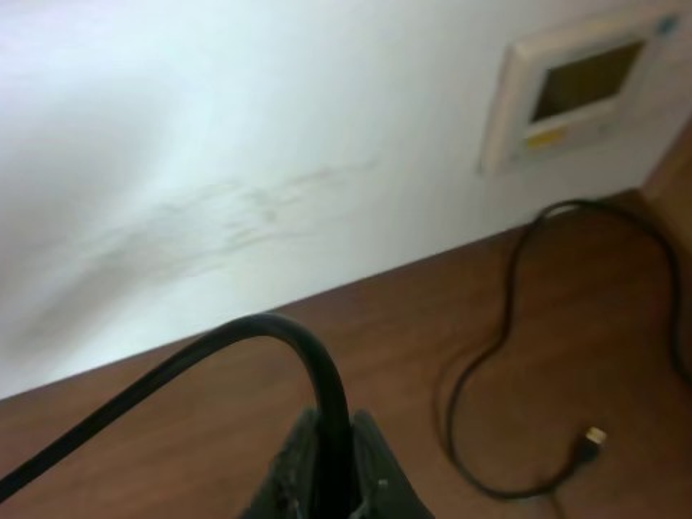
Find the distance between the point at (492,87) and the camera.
13.4 in
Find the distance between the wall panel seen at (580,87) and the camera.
13.7 in
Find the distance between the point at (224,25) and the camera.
9.3 in
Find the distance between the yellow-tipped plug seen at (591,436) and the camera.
16.9 in
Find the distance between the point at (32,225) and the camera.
11.9 in
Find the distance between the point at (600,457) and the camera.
16.6 in
